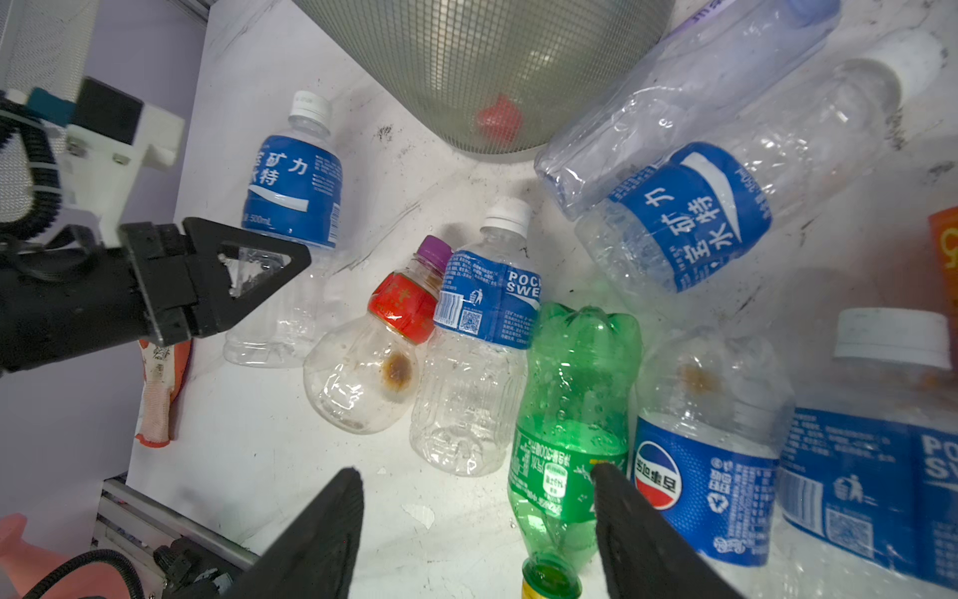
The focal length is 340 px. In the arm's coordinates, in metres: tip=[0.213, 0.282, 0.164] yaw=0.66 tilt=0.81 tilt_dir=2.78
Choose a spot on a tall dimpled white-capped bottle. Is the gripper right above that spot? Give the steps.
Tall dimpled white-capped bottle: pixel (467, 373)
Spot straight below the gripper: (554, 426)
Offset right in the picture ~ -0.049 m
Offset up in the picture ~ 0.024 m
Picture right, in the arm's axes = (cos(yaw), sin(yaw)) = (cos(0.66), sin(0.66)) = (0.790, 0.613)
Picture up, in the arm's axes = (-sin(yaw), cos(yaw)) = (-0.613, 0.790)
Move = offset right * picture right + offset up * picture up = -0.049 * (0.790, 0.613) + 0.024 * (-0.613, 0.790) = (-0.053, -0.011) m
New position = tip + move = (0.213, 0.282) + (-0.053, -0.011) = (0.160, 0.271) m
Length of the move = sqrt((-0.053)**2 + (-0.011)**2) = 0.054 m
Lined up (within 0.02 m)? 0.054 >= 0.02, so no
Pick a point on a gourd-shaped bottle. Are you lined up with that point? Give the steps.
Gourd-shaped bottle: pixel (363, 373)
Spot straight below the gripper: (554, 426)
Offset right in the picture ~ -0.118 m
Offset up in the picture ~ 0.023 m
Picture right, in the arm's axes = (cos(yaw), sin(yaw)) = (cos(0.66), sin(0.66)) = (0.790, 0.613)
Picture up, in the arm's axes = (-sin(yaw), cos(yaw)) = (-0.613, 0.790)
Move = offset right * picture right + offset up * picture up = -0.118 * (0.790, 0.613) + 0.023 * (-0.613, 0.790) = (-0.107, -0.054) m
New position = tip + move = (0.213, 0.282) + (-0.107, -0.054) = (0.106, 0.228) m
Length of the move = sqrt((-0.107)**2 + (-0.054)**2) = 0.120 m
Lined up (within 0.02 m)? 0.120 >= 0.02, so no
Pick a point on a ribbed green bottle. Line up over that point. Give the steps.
Ribbed green bottle: pixel (570, 405)
Spot straight below the gripper: (554, 426)
Offset right in the picture ~ 0.009 m
Offset up in the picture ~ 0.010 m
Picture right, in the arm's axes = (cos(yaw), sin(yaw)) = (cos(0.66), sin(0.66)) = (0.790, 0.613)
Picture up, in the arm's axes = (-sin(yaw), cos(yaw)) = (-0.613, 0.790)
Move = offset right * picture right + offset up * picture up = 0.009 * (0.790, 0.613) + 0.010 * (-0.613, 0.790) = (0.001, 0.013) m
New position = tip + move = (0.213, 0.282) + (0.001, 0.013) = (0.214, 0.295) m
Length of the move = sqrt(0.001**2 + 0.013**2) = 0.013 m
Lined up before moving (within 0.02 m)? 0.013 < 0.02, so yes
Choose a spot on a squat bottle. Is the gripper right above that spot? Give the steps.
Squat bottle: pixel (705, 467)
Spot straight below the gripper: (554, 426)
Offset right in the picture ~ 0.063 m
Offset up in the picture ~ -0.011 m
Picture right, in the arm's axes = (cos(yaw), sin(yaw)) = (cos(0.66), sin(0.66)) = (0.790, 0.613)
Picture up, in the arm's axes = (-sin(yaw), cos(yaw)) = (-0.613, 0.790)
Move = offset right * picture right + offset up * picture up = 0.063 * (0.790, 0.613) + (-0.011) * (-0.613, 0.790) = (0.057, 0.030) m
New position = tip + move = (0.213, 0.282) + (0.057, 0.030) = (0.270, 0.312) m
Length of the move = sqrt(0.057**2 + 0.030**2) = 0.064 m
Lined up (within 0.02 m)? 0.064 >= 0.02, so no
